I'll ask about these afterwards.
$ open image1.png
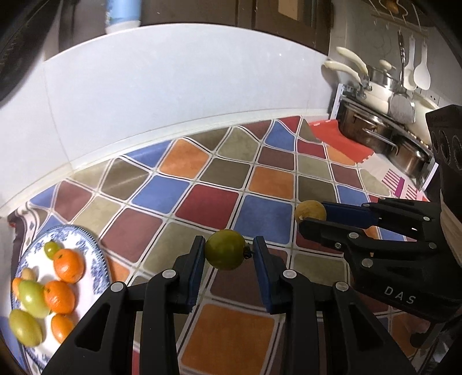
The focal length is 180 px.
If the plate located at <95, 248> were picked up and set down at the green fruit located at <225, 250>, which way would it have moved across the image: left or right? right
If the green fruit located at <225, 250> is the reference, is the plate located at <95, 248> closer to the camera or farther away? farther
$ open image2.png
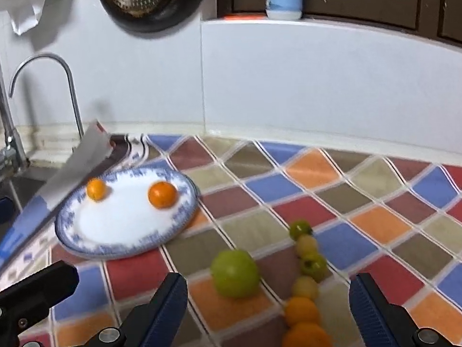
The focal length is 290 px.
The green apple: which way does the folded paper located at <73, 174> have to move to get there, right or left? right
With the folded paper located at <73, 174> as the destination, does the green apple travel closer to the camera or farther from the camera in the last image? farther
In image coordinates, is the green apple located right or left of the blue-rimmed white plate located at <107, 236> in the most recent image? right
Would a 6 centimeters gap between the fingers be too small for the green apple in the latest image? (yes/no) No
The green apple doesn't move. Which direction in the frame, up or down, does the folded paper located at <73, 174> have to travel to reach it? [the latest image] down
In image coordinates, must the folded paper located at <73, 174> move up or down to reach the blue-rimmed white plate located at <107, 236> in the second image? down
